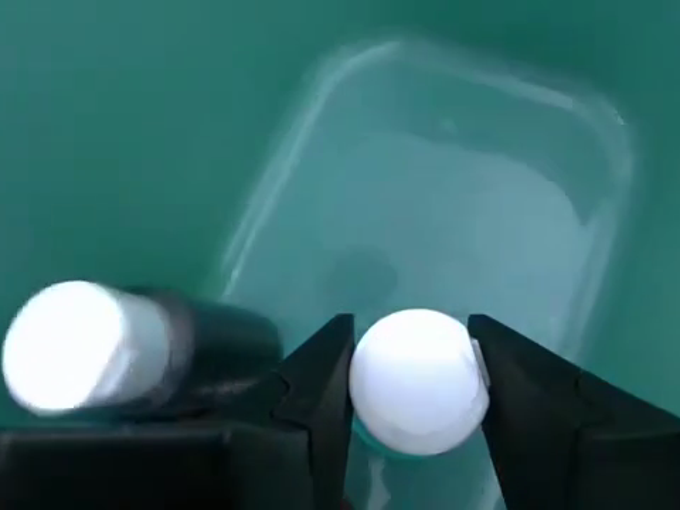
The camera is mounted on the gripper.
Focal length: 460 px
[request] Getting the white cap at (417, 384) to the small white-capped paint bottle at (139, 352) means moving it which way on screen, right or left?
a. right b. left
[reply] b. left
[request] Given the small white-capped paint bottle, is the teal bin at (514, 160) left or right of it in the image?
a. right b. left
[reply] a. right
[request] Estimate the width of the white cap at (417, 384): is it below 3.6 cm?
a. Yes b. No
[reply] a. Yes
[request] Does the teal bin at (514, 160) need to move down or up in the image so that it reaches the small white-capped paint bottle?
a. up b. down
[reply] b. down
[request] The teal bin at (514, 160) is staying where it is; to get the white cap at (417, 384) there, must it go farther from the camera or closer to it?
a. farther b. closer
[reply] a. farther
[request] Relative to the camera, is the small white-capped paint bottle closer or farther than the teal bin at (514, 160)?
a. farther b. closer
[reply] b. closer
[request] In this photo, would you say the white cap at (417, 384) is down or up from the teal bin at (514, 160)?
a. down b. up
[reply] a. down
